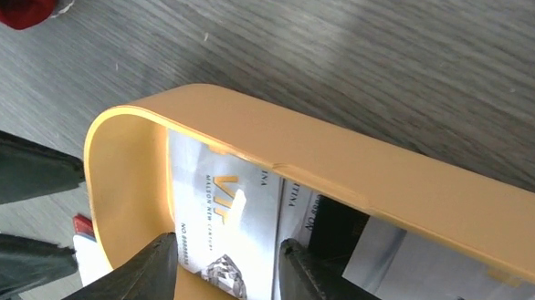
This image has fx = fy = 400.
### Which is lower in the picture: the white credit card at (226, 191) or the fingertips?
The fingertips

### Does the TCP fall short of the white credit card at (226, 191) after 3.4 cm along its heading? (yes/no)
No

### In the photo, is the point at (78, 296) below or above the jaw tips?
Below

